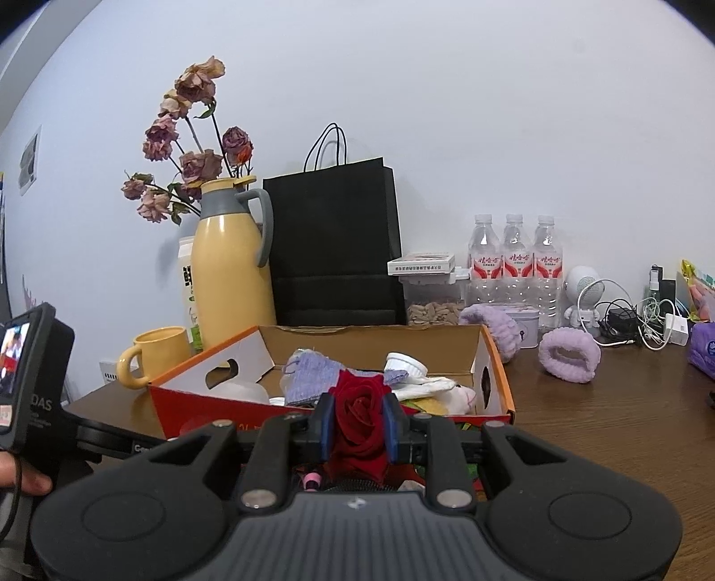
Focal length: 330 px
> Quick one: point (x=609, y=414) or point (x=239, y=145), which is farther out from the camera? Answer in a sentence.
Of point (x=239, y=145) and point (x=609, y=414), the more remote from the camera is point (x=239, y=145).
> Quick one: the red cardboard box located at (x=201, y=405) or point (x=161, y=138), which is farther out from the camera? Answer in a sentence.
Of point (x=161, y=138) and the red cardboard box located at (x=201, y=405), the more remote from the camera is point (x=161, y=138).
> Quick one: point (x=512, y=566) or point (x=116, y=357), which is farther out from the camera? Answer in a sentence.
Of point (x=116, y=357) and point (x=512, y=566), the more remote from the camera is point (x=116, y=357).
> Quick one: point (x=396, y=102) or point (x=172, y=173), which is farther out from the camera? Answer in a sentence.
Of point (x=172, y=173) and point (x=396, y=102), the more remote from the camera is point (x=172, y=173).
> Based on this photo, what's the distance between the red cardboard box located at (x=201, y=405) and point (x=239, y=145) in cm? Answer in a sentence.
The 3D distance between the red cardboard box located at (x=201, y=405) and point (x=239, y=145) comes to 46.0 cm.
